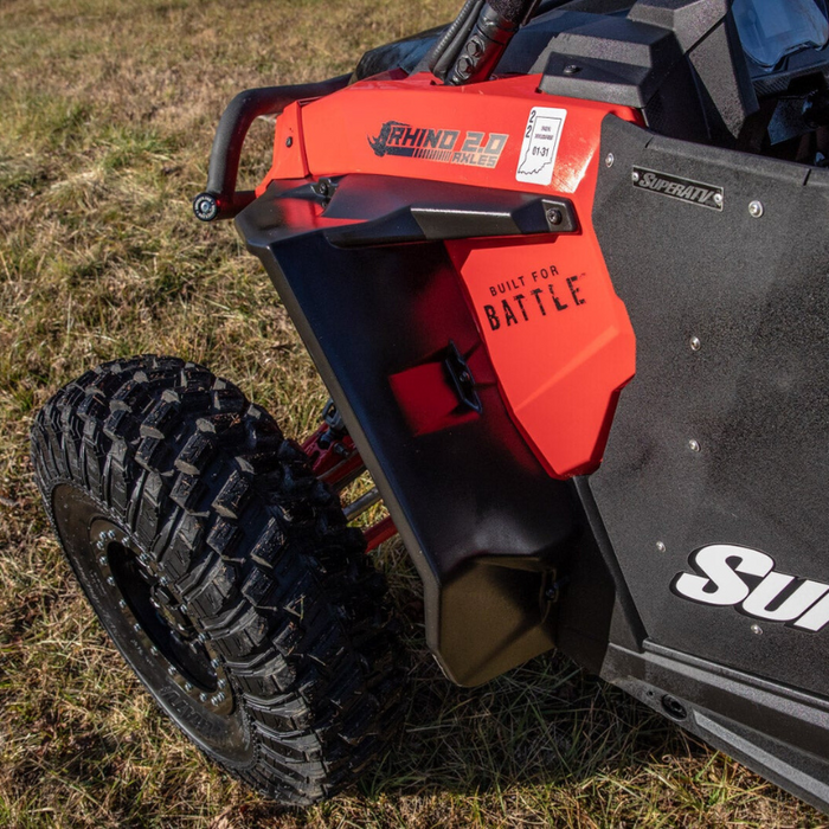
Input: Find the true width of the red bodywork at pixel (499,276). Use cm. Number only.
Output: 53
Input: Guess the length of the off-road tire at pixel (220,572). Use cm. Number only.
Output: 67
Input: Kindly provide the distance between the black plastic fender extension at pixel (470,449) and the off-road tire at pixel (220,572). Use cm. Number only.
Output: 37
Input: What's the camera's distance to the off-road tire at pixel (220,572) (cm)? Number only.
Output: 184
